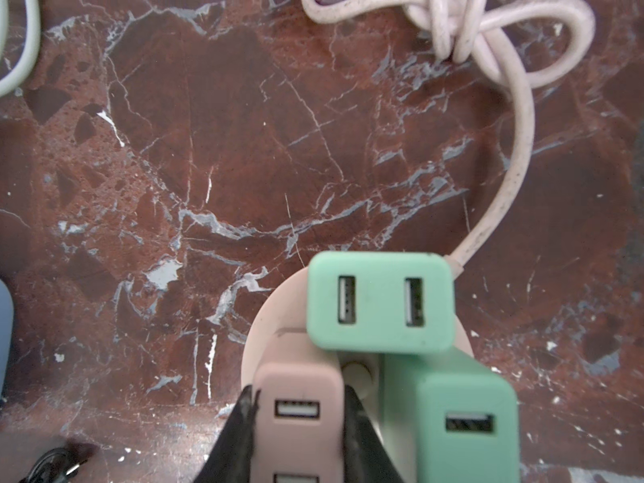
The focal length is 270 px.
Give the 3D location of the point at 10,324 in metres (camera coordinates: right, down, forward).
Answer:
(-0.183, 0.045, 0.140)

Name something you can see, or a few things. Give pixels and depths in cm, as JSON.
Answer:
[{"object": "light green plug", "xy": [379, 301], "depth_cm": 7.6}, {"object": "darker green plug", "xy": [465, 417], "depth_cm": 7.4}]

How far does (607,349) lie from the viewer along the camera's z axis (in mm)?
150

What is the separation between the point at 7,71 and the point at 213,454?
0.25 meters

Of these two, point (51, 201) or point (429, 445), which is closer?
point (429, 445)

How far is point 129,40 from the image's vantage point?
15.8 cm

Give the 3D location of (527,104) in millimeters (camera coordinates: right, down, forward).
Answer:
(96, -61, 141)

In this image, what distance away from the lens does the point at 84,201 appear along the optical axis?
0.15 meters

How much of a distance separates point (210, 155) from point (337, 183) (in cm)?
7.5

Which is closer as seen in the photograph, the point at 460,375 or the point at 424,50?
the point at 460,375

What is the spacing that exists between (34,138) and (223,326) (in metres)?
0.16

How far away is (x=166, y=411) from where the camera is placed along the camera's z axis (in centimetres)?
14.3

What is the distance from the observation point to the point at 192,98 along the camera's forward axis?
6.15 inches

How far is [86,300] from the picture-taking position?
0.15m

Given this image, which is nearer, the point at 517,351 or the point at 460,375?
the point at 460,375

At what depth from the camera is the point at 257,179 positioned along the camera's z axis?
15.3cm

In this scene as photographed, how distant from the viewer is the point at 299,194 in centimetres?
15.3

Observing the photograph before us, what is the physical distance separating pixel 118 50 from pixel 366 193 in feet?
0.57
